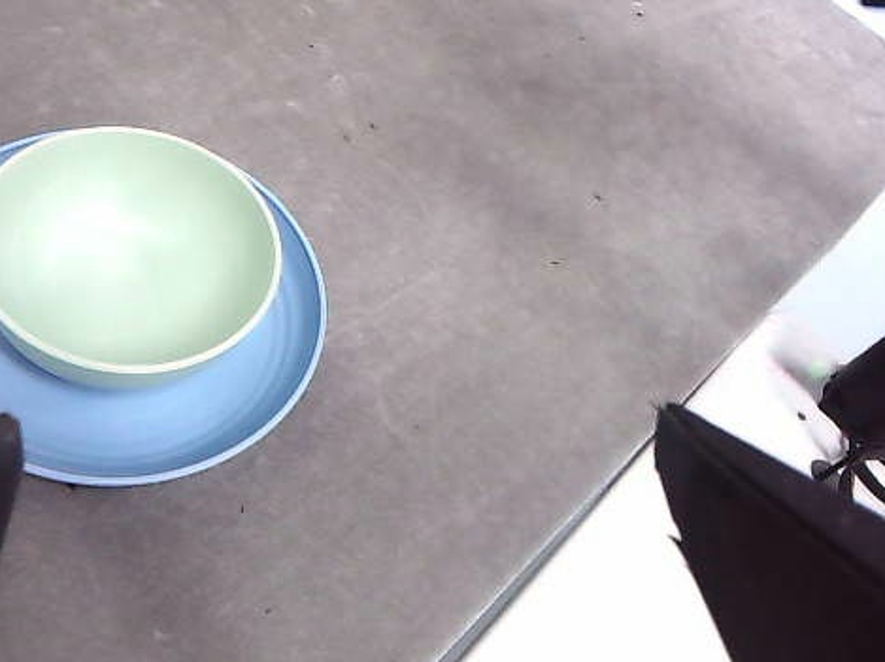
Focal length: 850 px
How far apart sideways are the gripper tips and the plate located at x=87, y=434, and in what direction? Round it.
Left 4 inches.
Checking alignment with the bowl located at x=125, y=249: does the arm go left or right?
Left.
Please estimate how far the plate located at x=87, y=434 lies ahead of the gripper tips along its pointing axis. Round it.
9 inches.
